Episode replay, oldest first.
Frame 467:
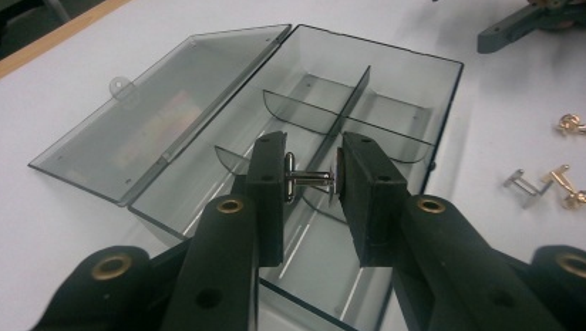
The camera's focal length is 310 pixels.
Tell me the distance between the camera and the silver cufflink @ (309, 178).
11.1 cm.

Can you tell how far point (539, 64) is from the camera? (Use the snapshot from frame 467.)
27.0 cm.

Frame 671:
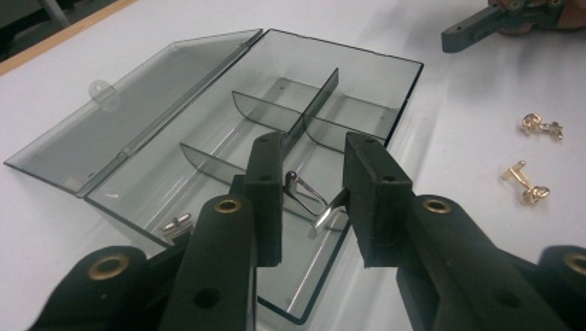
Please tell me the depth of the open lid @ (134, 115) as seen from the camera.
25.6 cm.

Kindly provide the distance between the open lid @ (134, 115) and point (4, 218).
10.9 cm.

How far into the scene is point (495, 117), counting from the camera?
23.6 cm.

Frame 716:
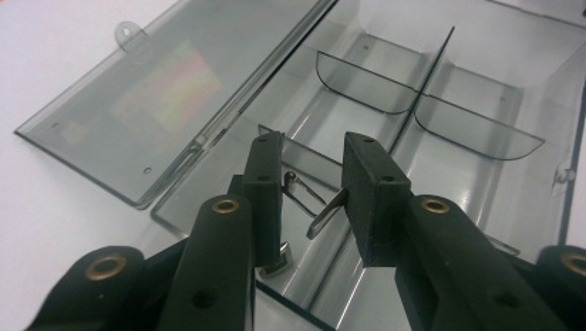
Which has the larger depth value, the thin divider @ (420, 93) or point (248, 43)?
Point (248, 43).

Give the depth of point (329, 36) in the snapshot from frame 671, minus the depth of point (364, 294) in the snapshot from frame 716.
19.2 cm.

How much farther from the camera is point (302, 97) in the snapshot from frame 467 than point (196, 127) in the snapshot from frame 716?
7.4 cm.

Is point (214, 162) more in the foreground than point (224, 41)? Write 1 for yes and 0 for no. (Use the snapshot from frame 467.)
1

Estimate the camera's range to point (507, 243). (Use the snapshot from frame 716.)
14.2 cm.

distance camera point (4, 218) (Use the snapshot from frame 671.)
19.9 cm.

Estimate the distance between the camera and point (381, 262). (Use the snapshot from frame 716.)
8.5 cm.

